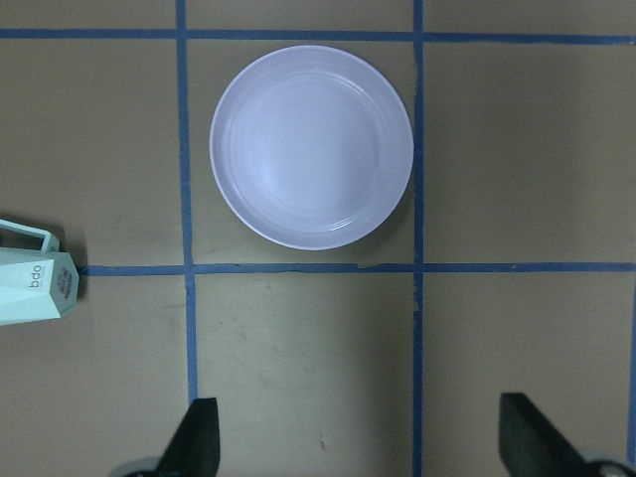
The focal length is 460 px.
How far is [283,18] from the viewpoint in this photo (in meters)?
0.471

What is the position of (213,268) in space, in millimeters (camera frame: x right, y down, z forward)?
(-114, 30, 489)

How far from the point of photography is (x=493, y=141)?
1.593ft

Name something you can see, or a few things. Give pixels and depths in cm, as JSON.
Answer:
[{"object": "plate", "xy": [311, 148], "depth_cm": 47.5}]

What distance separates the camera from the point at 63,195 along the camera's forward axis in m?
0.479

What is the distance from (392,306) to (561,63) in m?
0.312

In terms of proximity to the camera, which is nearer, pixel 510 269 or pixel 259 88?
pixel 259 88

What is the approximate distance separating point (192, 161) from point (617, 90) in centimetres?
45.4

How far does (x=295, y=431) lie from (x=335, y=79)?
37.7cm

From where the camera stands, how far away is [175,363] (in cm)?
49.5

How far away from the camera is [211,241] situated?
487mm

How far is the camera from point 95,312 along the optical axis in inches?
19.25

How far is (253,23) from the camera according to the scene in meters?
0.471

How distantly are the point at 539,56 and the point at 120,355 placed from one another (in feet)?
1.783

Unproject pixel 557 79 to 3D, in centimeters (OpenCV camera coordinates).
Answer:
(24.9, -16.9, 48.3)

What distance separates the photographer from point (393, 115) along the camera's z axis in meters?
0.462
